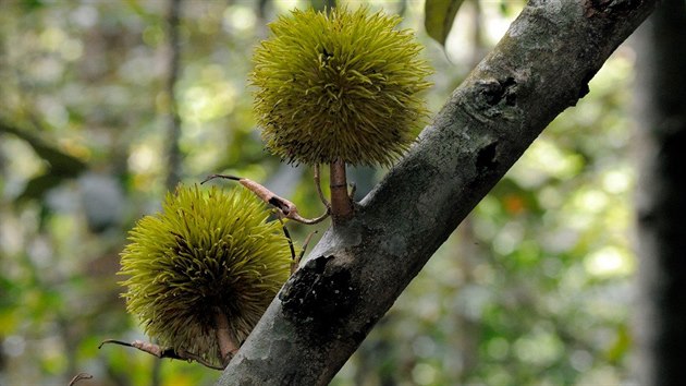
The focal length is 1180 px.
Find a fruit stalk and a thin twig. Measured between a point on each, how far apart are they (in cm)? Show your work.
Fruit stalk: pixel (340, 192), depth ≈ 54.2 cm
Thin twig: pixel (271, 198), depth ≈ 55.4 cm
Gap across the image ≈ 3.2 cm
Depth gap = 55.4 - 54.2 = 1.2 cm
Straight-line distance = √(gap across the image² + depth gap²) = √(3.2² + 1.2²) = 3.4 cm
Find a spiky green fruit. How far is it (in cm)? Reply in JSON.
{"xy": [340, 87], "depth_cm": 57.5}
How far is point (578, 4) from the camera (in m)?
0.558
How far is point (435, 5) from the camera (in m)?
0.712
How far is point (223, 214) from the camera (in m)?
0.610
